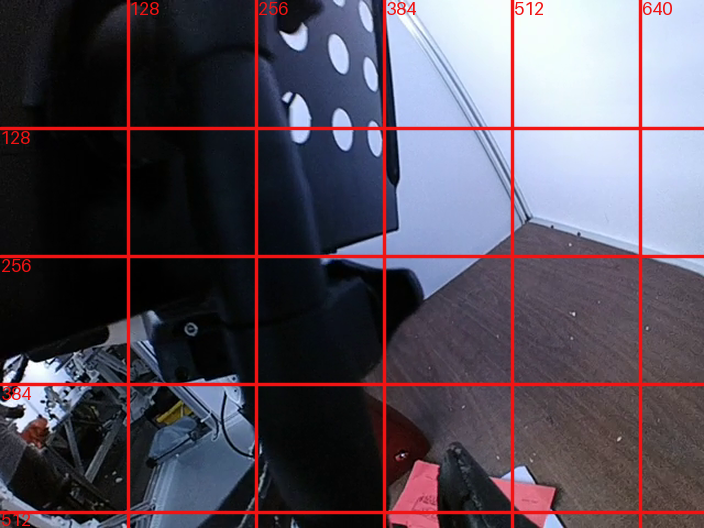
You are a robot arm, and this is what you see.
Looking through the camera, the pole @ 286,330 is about 56 mm away.
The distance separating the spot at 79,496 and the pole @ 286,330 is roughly 2986 mm.
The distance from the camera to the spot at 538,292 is 647 mm.
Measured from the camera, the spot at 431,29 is 764 mm away.
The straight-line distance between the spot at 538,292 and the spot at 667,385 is 332 mm.
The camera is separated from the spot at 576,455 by 349 mm.
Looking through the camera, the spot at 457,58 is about 761 mm away.
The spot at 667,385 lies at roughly 332 mm from the camera.
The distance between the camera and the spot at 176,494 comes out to 728 mm.
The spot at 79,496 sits 1709 mm from the camera.
